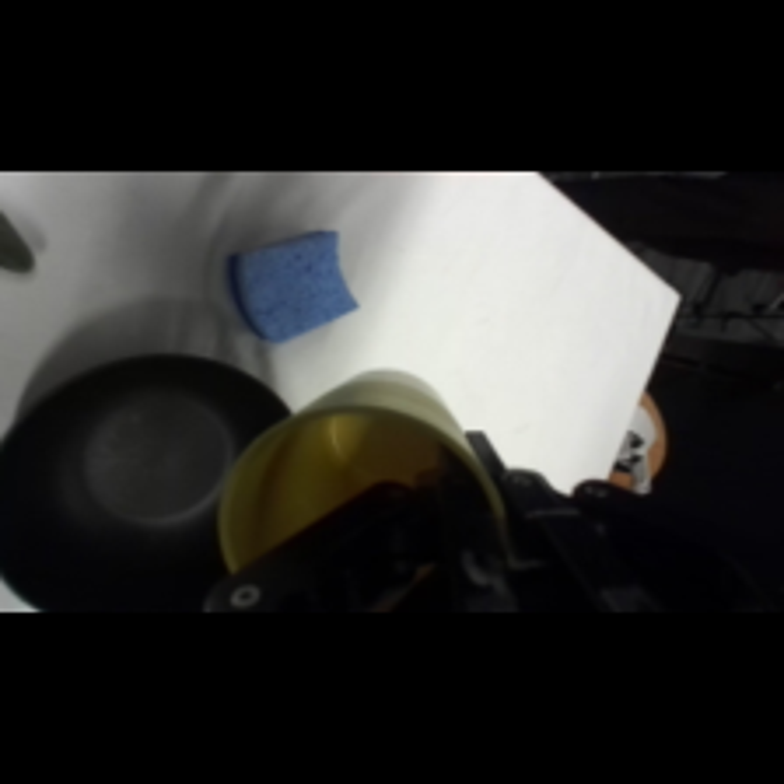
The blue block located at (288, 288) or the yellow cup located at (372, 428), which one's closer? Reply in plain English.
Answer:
Measured from the camera, the closer of the yellow cup located at (372, 428) and the blue block located at (288, 288) is the yellow cup.
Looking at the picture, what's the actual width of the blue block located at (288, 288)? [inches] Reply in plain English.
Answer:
Edge to edge, the blue block located at (288, 288) spans 2.8 inches.
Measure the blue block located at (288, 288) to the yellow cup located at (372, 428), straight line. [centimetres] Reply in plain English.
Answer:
A string stretched from the blue block located at (288, 288) to the yellow cup located at (372, 428) would measure 13.8 centimetres.
